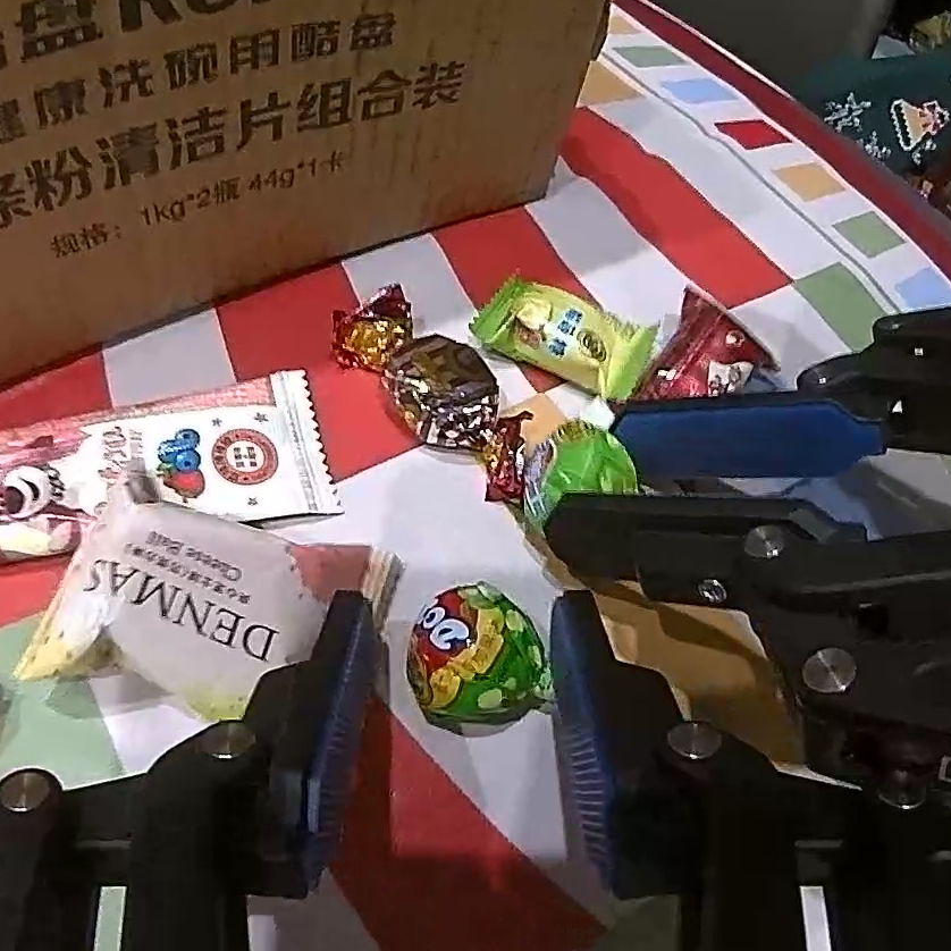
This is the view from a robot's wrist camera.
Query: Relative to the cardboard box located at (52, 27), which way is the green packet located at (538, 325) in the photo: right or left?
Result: right
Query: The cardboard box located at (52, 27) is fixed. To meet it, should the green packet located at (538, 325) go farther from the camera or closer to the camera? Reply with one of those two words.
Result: closer
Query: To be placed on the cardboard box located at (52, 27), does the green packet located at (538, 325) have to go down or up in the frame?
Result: up
